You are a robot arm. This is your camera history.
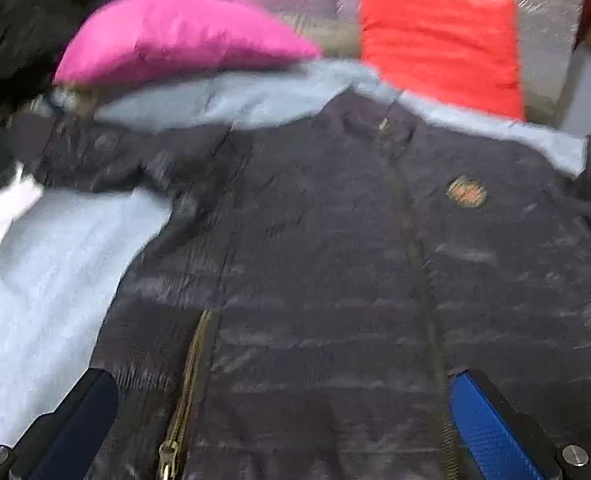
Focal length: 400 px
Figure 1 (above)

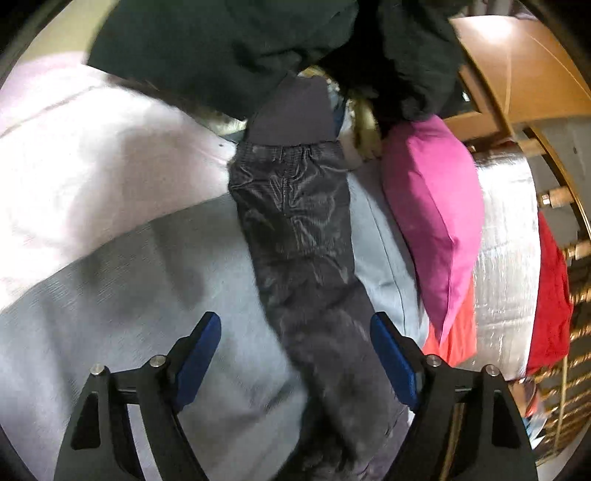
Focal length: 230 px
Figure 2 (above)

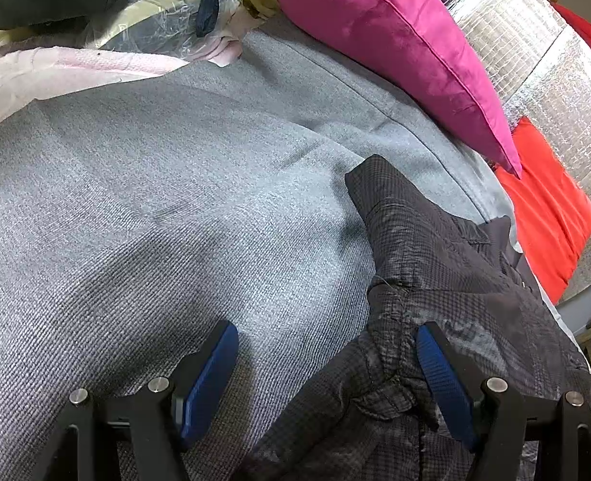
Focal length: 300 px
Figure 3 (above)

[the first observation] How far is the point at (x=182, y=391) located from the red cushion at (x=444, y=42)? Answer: Close to 0.858 m.
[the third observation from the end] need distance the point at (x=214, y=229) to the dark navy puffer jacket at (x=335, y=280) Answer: Straight line: 0.126 m.
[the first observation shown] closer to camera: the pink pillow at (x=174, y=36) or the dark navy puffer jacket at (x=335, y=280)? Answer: The dark navy puffer jacket is nearer the lens.
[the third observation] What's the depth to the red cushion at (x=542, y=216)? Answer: 0.510 m or so.
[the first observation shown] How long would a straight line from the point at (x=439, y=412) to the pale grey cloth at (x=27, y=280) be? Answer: About 0.379 m apart.
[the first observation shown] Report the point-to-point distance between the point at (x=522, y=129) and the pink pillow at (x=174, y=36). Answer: They're about 0.631 m apart.
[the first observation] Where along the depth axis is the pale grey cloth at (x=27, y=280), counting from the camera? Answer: It's 0.326 m away.
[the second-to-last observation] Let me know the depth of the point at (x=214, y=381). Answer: Looks like 0.128 m.
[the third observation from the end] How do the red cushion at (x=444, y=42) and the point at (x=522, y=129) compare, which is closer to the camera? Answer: The point at (x=522, y=129) is closest.
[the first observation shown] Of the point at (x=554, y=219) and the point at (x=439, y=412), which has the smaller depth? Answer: I'd say the point at (x=439, y=412).
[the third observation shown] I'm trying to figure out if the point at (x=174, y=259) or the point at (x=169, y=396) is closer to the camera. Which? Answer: That would be the point at (x=169, y=396).
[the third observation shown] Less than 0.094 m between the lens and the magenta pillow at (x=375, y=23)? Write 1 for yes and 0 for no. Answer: 0
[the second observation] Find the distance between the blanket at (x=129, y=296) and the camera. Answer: Depth: 0.105 m.
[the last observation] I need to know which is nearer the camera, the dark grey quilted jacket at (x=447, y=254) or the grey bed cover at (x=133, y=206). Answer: The nearer one is the grey bed cover.
